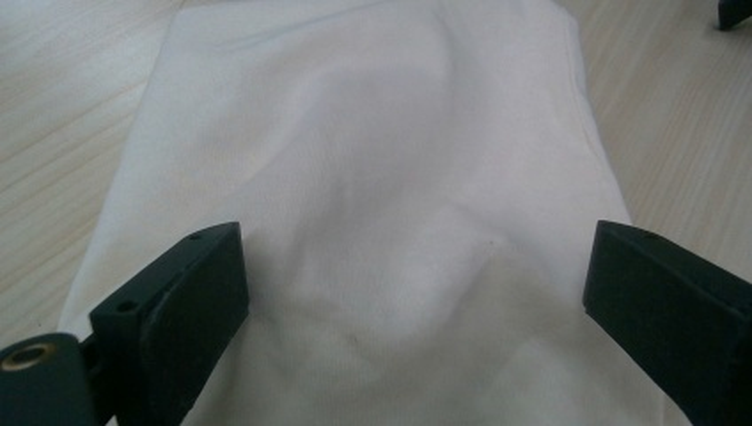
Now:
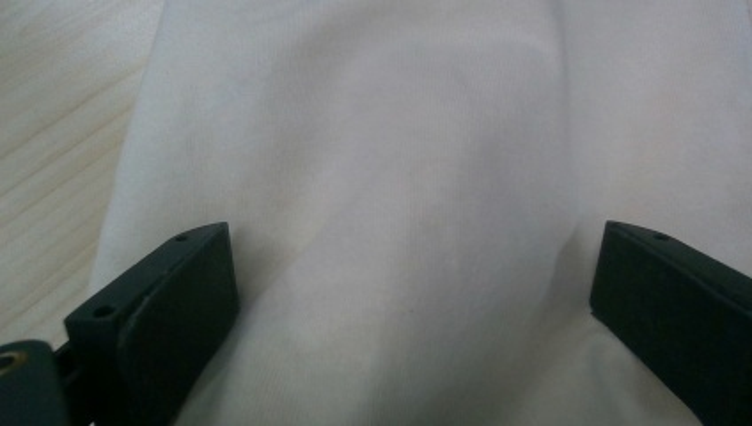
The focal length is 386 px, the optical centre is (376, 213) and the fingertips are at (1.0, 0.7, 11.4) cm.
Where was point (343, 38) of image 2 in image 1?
[297, 62]
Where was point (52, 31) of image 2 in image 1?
[62, 54]
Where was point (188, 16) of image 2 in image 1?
[180, 44]
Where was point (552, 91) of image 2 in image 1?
[442, 102]
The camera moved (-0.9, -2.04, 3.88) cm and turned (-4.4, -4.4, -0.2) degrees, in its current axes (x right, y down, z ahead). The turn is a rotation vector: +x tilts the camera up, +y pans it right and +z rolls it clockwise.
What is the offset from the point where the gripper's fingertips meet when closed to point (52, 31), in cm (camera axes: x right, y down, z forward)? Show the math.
Same point in image 1: (62, 54)
Lens distortion: small
Corrected for the turn = (62, 54) rotated by (4.4, 4.4, 0.2) degrees = (99, 28)
Shift in x = 99 − 52 = 47 px
Pixels from centre = 99 − 376 = -277 px
Depth = (focal length × move right − pixels from centre × move ahead) ÷ shift = (386 × (-0.9) − (-277) × 3.88) ÷ 47 = (-347.4 − (-1074.76)) ÷ 47 = 727.36 ÷ 47 = 15.5 cm
Right of the camera = (x − centre x) × depth ÷ focal length = (52 − 376) × 15.5 ÷ 386 = -13.0 cm
Down from the camera = (y − centre y) × depth ÷ focal length = (31 − 213) × 15.5 ÷ 386 = -7.3 cm
Offset = (right, down, depth) − fingertips = (-13.0, -7.3, 15.5) − (1.0, 0.7, 11.4) = (-14.0, -8.0, 4.1) cm
Between the fingers? no
